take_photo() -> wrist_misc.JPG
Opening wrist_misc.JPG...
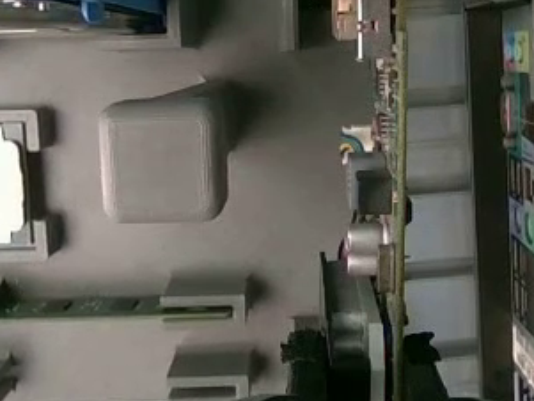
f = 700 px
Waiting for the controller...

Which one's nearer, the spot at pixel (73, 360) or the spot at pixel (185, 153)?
The spot at pixel (185, 153)
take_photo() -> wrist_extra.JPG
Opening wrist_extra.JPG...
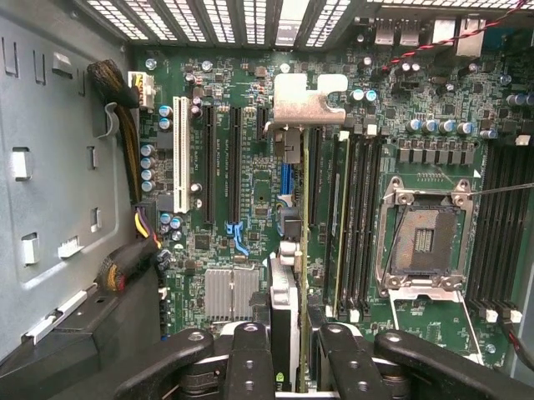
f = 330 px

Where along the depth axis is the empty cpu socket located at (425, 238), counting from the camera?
270 millimetres
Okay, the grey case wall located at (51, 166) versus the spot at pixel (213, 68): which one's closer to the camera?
The grey case wall located at (51, 166)
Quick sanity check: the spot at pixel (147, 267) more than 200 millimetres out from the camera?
Yes
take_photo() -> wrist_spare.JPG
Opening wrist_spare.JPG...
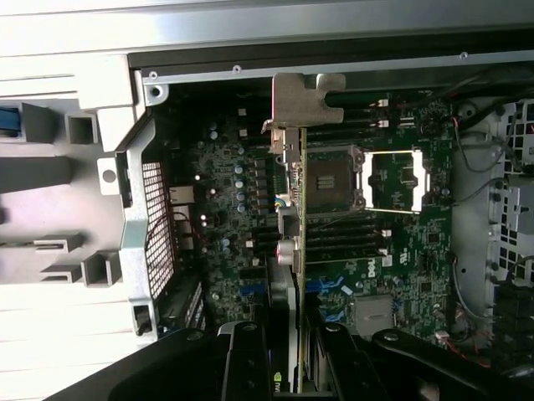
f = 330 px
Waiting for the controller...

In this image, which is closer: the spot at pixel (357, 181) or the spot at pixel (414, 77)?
The spot at pixel (414, 77)
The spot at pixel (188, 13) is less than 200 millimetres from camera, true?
No
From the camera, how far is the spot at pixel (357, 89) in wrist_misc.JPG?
300 millimetres
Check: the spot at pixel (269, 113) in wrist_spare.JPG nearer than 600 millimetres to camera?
Yes
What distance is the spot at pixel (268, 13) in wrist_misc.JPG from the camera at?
295 millimetres
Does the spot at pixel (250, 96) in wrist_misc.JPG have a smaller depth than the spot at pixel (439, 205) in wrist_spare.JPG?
Yes
